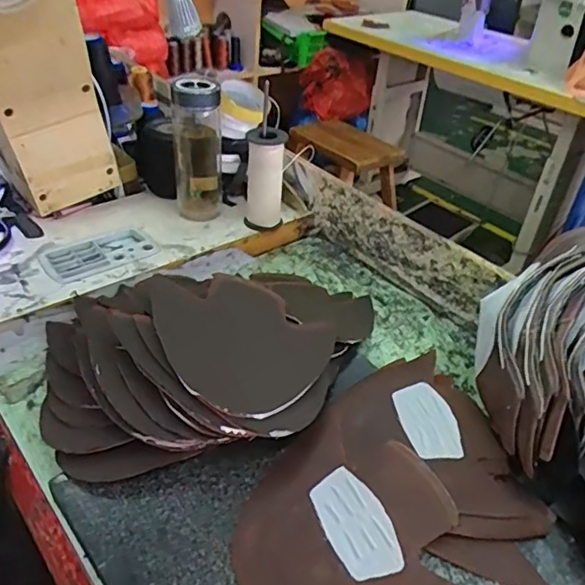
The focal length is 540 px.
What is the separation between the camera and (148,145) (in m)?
0.85

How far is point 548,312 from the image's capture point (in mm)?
525

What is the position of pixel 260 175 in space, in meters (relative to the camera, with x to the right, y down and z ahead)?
(-0.045, -0.164, 0.762)

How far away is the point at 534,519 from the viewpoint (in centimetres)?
46.9

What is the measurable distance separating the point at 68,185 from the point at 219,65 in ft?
3.78

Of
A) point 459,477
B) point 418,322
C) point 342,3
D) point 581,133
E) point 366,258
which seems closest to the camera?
point 459,477

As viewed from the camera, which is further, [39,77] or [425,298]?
[425,298]

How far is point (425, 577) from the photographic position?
431 millimetres

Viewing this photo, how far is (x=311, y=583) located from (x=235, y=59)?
1.71 metres

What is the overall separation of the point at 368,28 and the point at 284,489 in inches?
72.14

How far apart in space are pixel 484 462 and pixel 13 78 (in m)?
0.65

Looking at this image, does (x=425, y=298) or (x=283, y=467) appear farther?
(x=425, y=298)

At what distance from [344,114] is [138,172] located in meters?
1.34

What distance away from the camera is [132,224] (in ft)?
2.57

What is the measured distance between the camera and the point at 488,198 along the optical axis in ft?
7.07

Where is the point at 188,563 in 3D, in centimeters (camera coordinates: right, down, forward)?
(-8.1, 21.2, 42.2)

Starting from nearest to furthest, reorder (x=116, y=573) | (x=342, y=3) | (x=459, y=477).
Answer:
(x=116, y=573) → (x=459, y=477) → (x=342, y=3)

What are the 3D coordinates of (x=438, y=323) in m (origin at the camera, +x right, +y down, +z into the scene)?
(0.196, 0.042, 0.728)

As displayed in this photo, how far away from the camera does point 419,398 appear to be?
0.55 meters

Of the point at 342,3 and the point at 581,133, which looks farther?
the point at 342,3

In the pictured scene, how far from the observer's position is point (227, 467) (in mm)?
493

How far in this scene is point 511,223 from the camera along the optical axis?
6.651 feet

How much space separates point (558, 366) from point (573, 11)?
1349mm
